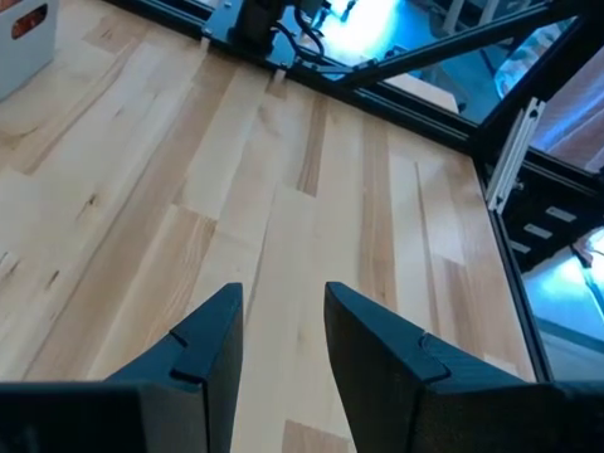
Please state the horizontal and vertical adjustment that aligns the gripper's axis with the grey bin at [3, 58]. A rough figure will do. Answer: Go 21 centimeters to the left and 8 centimeters up.
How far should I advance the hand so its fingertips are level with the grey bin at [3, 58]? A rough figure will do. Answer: I'd say 27 centimeters.
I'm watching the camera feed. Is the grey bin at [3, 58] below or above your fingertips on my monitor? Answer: In the picture, the grey bin at [3, 58] is above the fingertips.
